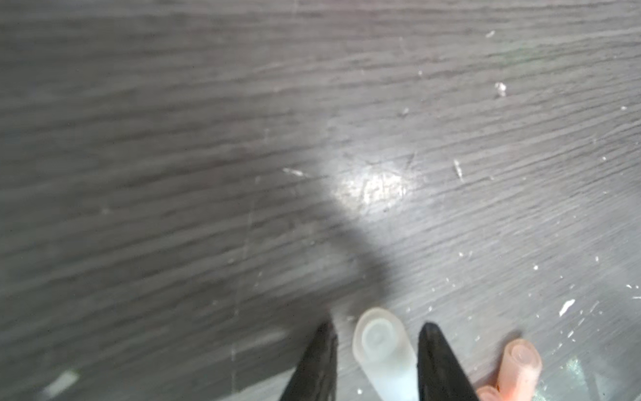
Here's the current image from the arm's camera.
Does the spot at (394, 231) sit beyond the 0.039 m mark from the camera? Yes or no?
Yes
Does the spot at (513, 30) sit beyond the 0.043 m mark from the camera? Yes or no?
Yes
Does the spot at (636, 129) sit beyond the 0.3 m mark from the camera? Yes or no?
No
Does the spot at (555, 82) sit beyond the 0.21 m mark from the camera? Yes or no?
No
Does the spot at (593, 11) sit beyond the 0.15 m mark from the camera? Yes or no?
No
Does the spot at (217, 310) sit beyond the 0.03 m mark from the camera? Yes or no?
Yes
